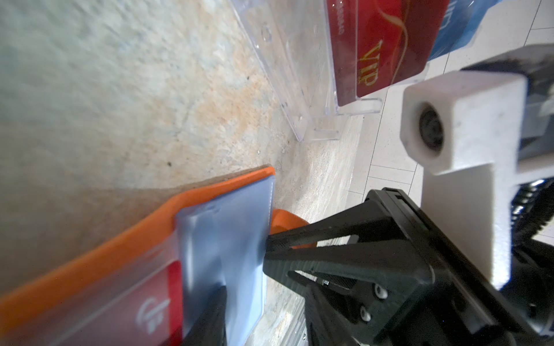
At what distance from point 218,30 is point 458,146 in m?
0.092

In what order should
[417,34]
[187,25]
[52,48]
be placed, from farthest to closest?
1. [417,34]
2. [187,25]
3. [52,48]

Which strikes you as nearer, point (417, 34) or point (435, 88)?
point (435, 88)

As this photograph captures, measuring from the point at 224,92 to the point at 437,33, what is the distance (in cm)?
11.9

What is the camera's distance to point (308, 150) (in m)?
0.184

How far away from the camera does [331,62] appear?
0.111m

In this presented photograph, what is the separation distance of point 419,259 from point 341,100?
10.1cm

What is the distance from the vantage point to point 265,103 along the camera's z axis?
10.5cm

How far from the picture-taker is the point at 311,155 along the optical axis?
0.198 m

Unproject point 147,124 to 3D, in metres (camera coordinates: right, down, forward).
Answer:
(-0.034, -0.016, 0.054)

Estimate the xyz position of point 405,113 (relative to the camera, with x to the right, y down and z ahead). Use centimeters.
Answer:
(6.4, -3.1, 8.9)

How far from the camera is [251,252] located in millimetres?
110

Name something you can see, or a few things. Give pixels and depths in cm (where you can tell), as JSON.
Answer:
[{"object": "racked red card", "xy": [389, 45], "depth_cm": 10.5}, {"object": "acrylic rack", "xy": [356, 109]}]

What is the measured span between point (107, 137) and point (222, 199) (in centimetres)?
4.4

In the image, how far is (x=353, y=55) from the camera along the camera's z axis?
106mm

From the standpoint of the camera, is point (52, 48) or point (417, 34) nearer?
point (52, 48)

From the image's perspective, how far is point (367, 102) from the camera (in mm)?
135

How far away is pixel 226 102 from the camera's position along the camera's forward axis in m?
0.079
